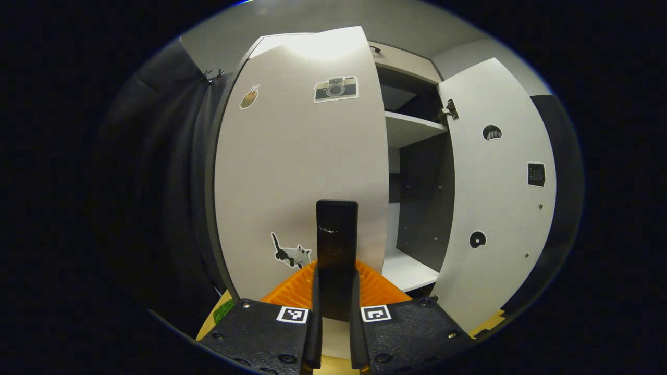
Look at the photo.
<question>I want to know how far the spot at (435, 271) is from the camera. (in mm) Just the number.</question>
<answer>356</answer>
<question>Find the distance between the spot at (254, 230) and the camera. (in mm) Just the number.</question>
<answer>195</answer>
<question>Please tell me whether the spot at (400, 198) or the spot at (453, 137) is farther from the camera.</question>
<answer>spot at (400, 198)</answer>
<question>Is the spot at (239, 147) less than 300 mm away from where the picture was taken? Reply YES or NO.</question>
<answer>YES.</answer>
<question>At what distance from the camera does the spot at (212, 153) appear? (in mm) Just the number.</question>
<answer>207</answer>
